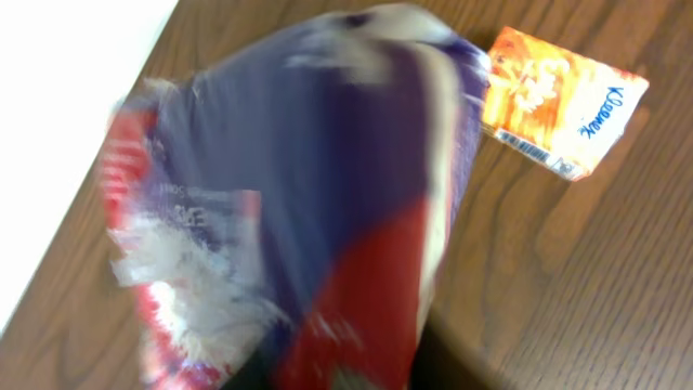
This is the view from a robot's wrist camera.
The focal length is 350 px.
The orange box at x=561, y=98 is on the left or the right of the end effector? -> right
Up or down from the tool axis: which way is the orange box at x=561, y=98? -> up
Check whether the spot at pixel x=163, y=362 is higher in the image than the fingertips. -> no
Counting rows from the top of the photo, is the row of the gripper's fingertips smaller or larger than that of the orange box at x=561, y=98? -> larger
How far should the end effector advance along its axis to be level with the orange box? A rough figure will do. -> 103 mm
